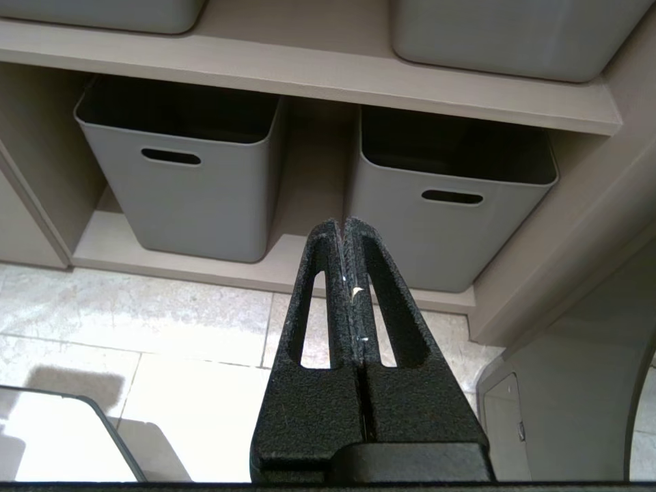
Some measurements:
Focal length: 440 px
The additional distance from the camera to the surface at (220, 276), beyond the surface at (566, 374), is 11 in.
Out of the surface at (516, 178) and the surface at (247, 129), the one further from the camera is the surface at (247, 129).
A straight line from the surface at (165, 44) to the surface at (220, 276) would be 17 in long.
The distance between the lens and the surface at (165, 44) is 18 in.
The vector from the surface at (575, 268) to the surface at (247, 129) has a length of 23 in.
The distance from the camera to the surface at (575, 268) comes out to 23 in.
